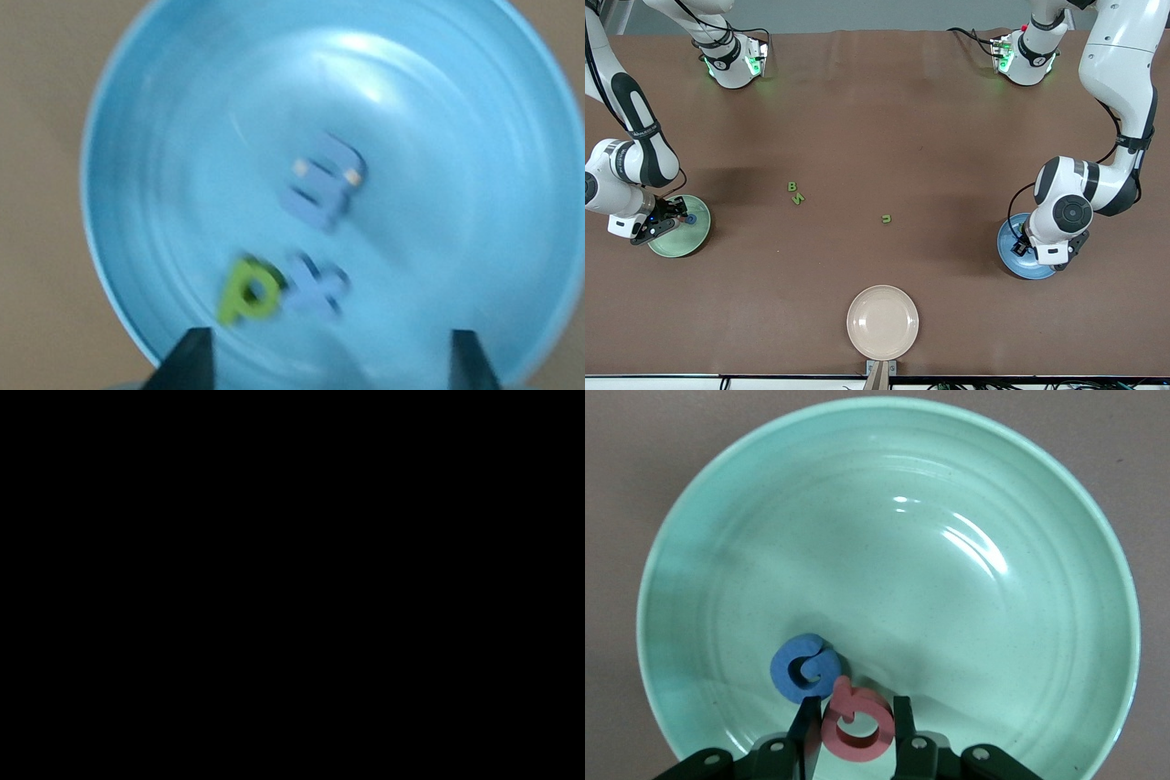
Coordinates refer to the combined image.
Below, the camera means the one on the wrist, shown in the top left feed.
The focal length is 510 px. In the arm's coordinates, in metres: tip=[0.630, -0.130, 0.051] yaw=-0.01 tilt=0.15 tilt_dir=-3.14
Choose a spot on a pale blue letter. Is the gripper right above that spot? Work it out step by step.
Pale blue letter: pixel (323, 178)
Where the gripper would land: (355, 311)
Error right in the image ≈ -0.012 m
Error up in the image ≈ 0.058 m
Image right, in the arm's axes = (cos(yaw), sin(yaw)) = (cos(-0.01), sin(-0.01)) = (1.000, -0.010)
Image up, in the arm's axes = (-sin(yaw), cos(yaw)) = (0.010, 1.000)
Move = error right × image right + error up × image up = -0.012 × (1.000, -0.010) + 0.058 × (0.010, 1.000) = (-0.011, 0.058) m
Target = tip + move = (0.630, -0.130) + (-0.011, 0.058) = (0.619, -0.072) m
Distance to move = √((-0.011)² + 0.058²) = 0.059 m
Lined up (within 0.02 m)? 0.059 ≥ 0.02, so no
